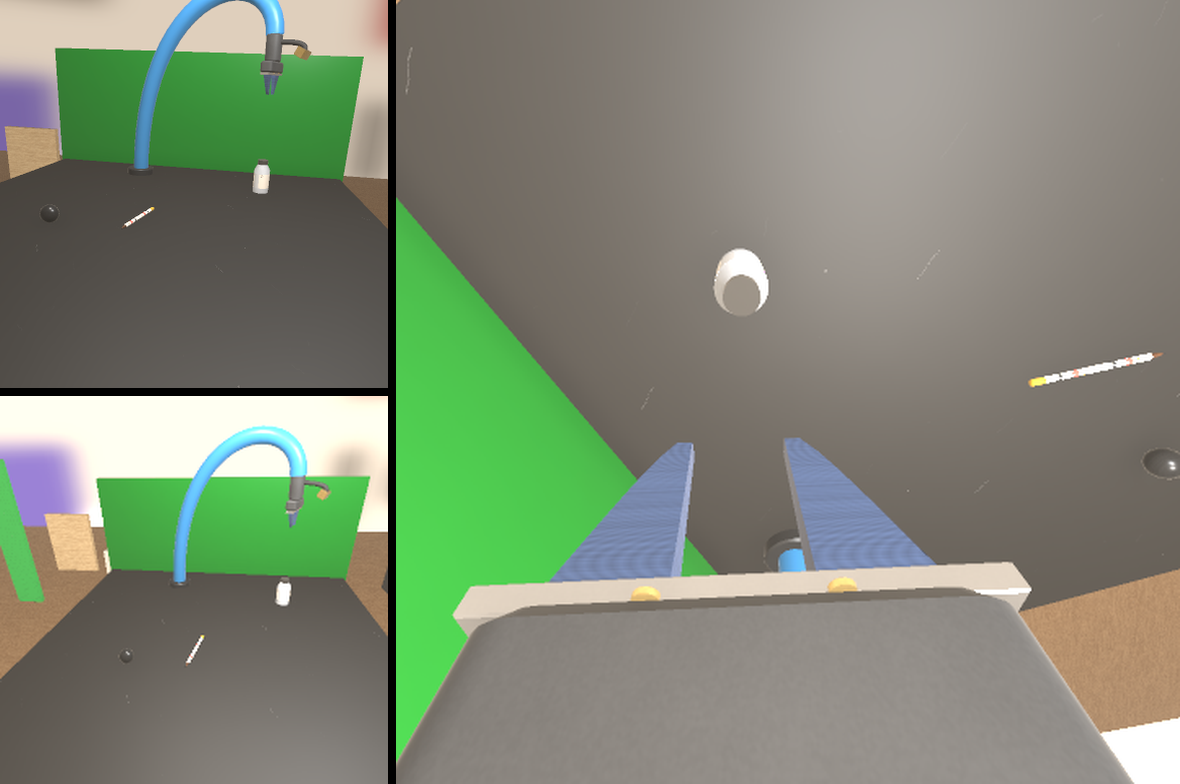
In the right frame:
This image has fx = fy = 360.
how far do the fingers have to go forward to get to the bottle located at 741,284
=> 18.8 centimeters
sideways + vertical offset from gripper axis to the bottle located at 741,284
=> right 0.7 centimeters, then up 0.9 centimeters
